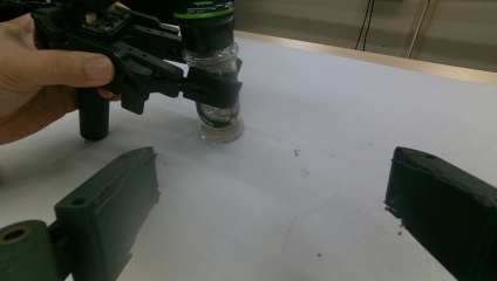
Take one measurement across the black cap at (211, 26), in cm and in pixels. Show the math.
Physical size ≈ 3.7 cm
Edges: (179, 26), (233, 26)
Size in pixels = 233 - 179 = 54 px
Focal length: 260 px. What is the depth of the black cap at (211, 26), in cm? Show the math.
Depth = focal length × physical size / size in pixels = 260 × 3.7 / 54 = 17.8 cm
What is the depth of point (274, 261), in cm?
14.1
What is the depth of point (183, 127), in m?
0.246
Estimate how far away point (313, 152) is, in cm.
20.9
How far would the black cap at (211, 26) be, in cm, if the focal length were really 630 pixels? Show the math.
Depth = focal length × physical size / size in pixels = 630 × 3.7 / 54 = 43.2 cm
